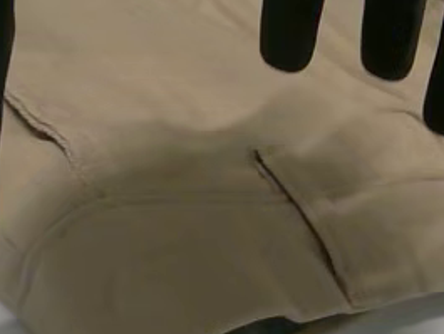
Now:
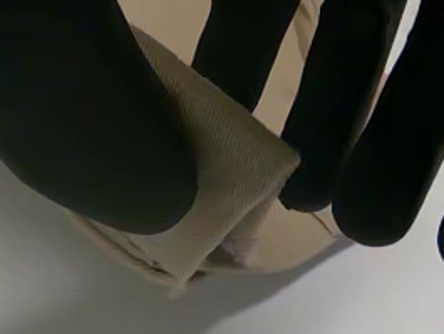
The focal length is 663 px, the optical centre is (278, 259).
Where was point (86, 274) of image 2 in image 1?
out of view
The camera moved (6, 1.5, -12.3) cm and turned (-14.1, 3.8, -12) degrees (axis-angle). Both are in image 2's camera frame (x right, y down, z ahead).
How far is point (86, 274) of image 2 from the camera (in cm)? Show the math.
Same point in image 1: out of view, so can't triangulate
Depth ≈ 26.1 cm
